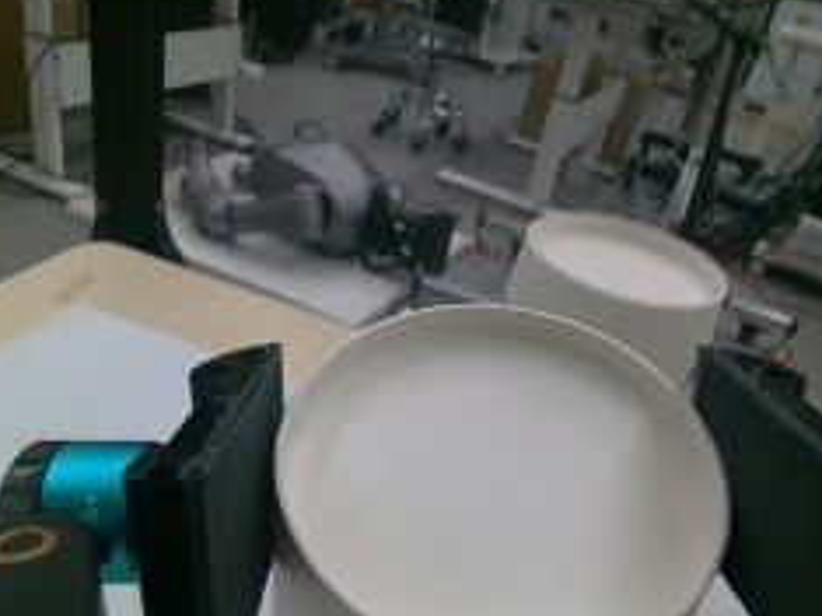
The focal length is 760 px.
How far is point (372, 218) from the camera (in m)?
1.927
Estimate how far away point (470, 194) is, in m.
2.607
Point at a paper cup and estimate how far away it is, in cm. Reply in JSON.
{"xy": [613, 274], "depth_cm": 18.5}
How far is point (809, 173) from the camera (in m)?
2.582
